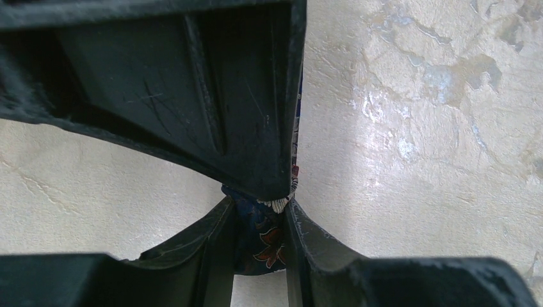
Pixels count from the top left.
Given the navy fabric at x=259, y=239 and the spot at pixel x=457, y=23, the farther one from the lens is the spot at pixel x=457, y=23.
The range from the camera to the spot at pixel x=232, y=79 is 7.8 centimeters.
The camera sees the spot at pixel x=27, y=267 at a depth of 3.3 centimeters.
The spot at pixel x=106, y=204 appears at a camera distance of 16.1 centimeters.
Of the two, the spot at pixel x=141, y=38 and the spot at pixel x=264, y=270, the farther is the spot at pixel x=264, y=270.
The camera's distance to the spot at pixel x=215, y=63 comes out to 7.4 centimeters.
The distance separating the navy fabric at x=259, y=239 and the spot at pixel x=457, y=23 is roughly 17.3 centimeters.
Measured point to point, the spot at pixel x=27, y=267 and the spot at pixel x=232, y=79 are 5.9 centimeters apart.
